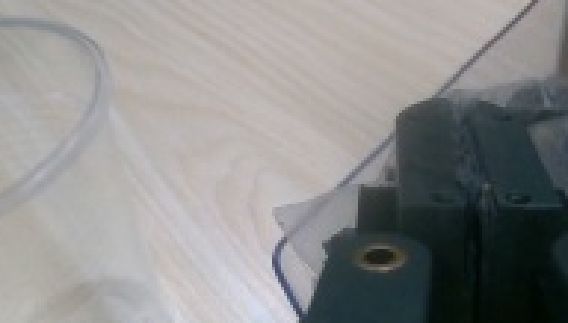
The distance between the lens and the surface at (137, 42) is 31.8 cm.
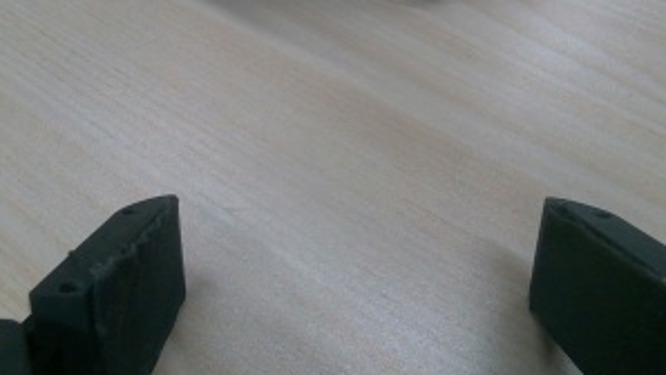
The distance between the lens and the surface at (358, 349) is 10.0 cm.
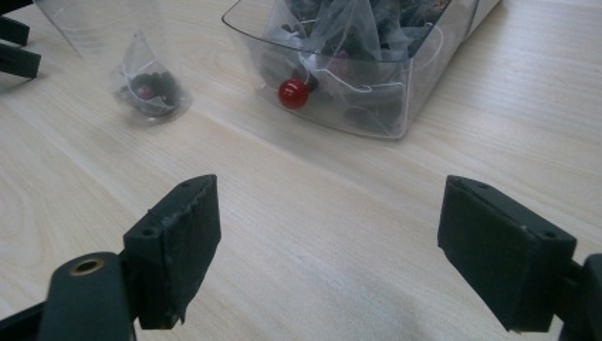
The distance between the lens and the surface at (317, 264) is 14.4 cm.
